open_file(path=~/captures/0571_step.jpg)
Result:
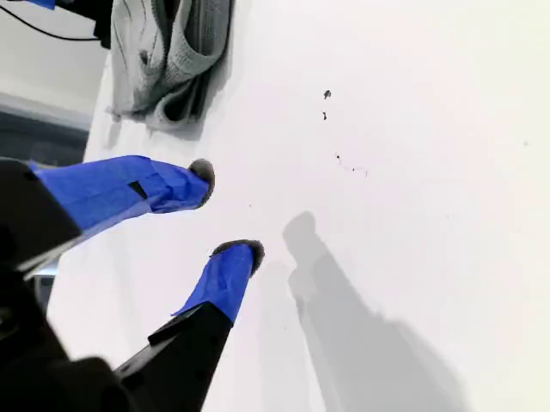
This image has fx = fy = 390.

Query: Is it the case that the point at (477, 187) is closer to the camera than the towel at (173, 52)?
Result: yes
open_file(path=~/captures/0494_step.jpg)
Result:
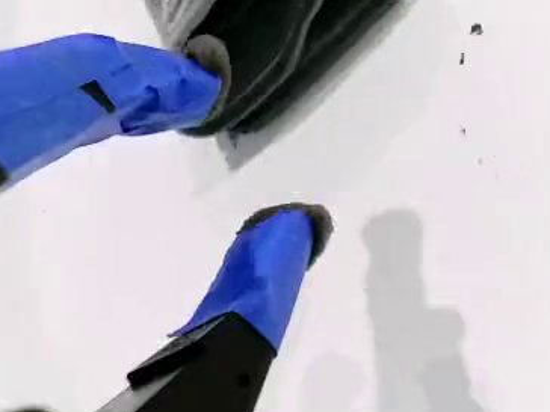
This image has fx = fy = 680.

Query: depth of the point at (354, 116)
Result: around 0.20 m
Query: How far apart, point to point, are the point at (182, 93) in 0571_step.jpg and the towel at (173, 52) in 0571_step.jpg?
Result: around 0.03 m
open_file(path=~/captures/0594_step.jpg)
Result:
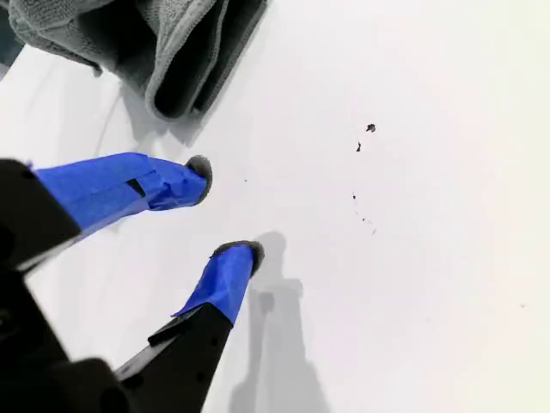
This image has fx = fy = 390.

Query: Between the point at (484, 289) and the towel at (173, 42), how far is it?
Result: around 0.15 m
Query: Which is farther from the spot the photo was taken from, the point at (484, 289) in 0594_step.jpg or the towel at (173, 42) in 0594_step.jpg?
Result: the towel at (173, 42) in 0594_step.jpg
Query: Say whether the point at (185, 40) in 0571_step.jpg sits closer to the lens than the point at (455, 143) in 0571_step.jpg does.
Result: no
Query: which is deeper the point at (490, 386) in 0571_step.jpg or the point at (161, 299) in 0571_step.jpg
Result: the point at (161, 299) in 0571_step.jpg
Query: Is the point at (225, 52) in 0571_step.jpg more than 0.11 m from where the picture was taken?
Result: yes
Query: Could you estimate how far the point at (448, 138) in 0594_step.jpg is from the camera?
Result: around 0.12 m
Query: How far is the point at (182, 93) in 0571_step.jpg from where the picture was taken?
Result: around 0.24 m
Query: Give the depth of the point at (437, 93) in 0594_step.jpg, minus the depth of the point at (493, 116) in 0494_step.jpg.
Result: -0.04 m
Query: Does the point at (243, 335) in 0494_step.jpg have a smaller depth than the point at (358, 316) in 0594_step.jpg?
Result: yes
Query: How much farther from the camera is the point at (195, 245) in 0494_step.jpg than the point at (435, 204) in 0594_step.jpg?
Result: 0.12 m
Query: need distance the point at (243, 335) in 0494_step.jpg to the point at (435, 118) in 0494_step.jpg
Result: around 0.10 m
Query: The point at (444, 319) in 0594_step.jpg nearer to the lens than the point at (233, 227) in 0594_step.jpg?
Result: yes
